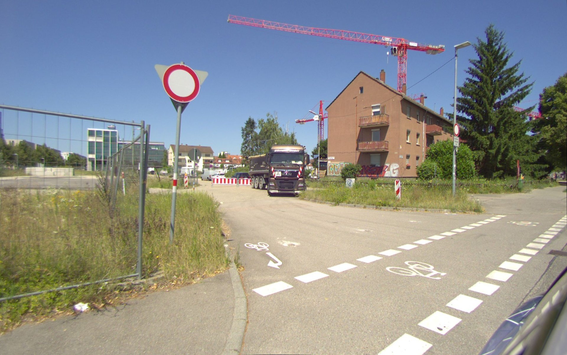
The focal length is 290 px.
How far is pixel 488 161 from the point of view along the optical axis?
34.5m

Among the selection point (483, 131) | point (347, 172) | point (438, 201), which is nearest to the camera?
point (438, 201)

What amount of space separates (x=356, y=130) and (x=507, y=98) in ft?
57.8

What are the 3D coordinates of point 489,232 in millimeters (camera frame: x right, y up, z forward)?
(5524, -1469, 7713)

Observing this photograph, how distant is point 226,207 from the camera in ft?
45.2

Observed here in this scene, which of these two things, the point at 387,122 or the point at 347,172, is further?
the point at 387,122

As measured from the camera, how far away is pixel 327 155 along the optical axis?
3772 centimetres

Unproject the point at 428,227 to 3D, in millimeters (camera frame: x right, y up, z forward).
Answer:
(4255, -1471, 8379)

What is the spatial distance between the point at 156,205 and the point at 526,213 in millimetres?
13099

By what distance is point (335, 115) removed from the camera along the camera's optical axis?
36.9m

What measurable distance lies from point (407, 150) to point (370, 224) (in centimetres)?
2737

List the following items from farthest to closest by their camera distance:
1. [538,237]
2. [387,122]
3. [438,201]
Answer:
[387,122]
[438,201]
[538,237]

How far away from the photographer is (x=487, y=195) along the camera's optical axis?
58.7ft

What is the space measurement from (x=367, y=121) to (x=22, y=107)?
3284 cm

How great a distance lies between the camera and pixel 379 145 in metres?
31.9

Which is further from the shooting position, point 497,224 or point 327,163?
point 327,163

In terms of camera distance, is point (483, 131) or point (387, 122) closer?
point (387, 122)

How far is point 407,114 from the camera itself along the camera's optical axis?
1302 inches

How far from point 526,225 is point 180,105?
33.3 ft

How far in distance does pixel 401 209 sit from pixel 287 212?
4858 millimetres

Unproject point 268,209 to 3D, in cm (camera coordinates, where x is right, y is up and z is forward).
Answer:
(-48, -150, 1282)

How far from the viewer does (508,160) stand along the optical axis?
32169 mm

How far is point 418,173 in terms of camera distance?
2943 cm
